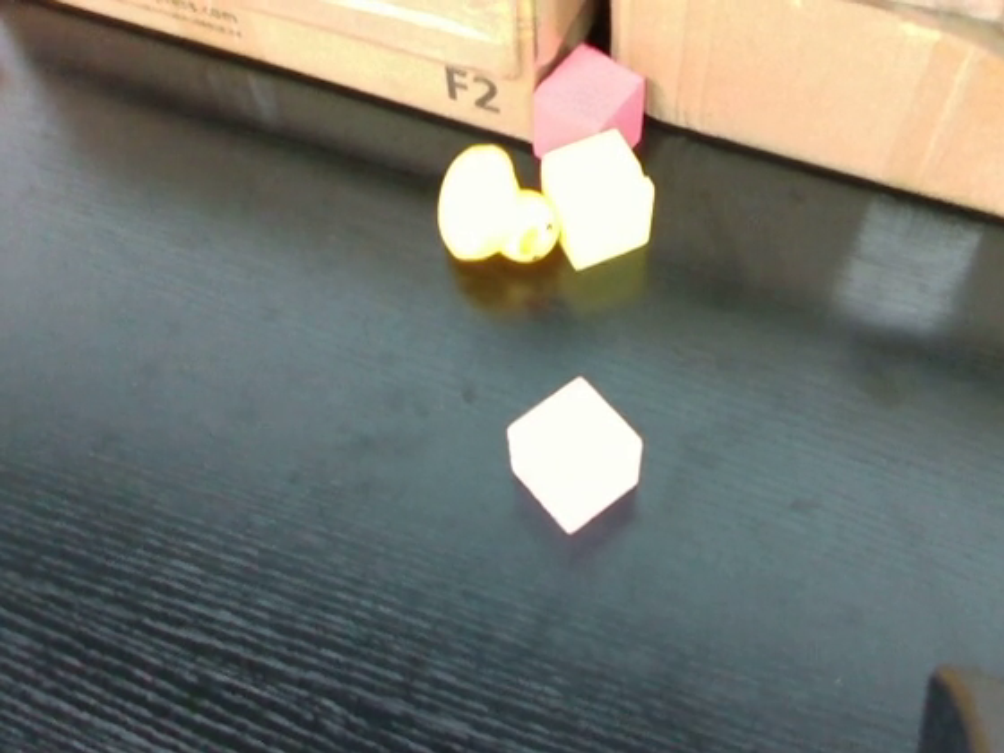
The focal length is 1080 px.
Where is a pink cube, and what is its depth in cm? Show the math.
Position in the image: (592, 94)
Edge pixels: (535, 101), (644, 101)
Size in pixels = 644 - 535 = 109 px
True size ≈ 5.0 cm
Distance = focal length × true size / size in pixels = 1080 × 5.0 / 109 = 49.5 cm
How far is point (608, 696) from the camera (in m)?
0.381
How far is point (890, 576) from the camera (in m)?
0.406
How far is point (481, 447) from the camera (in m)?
0.428
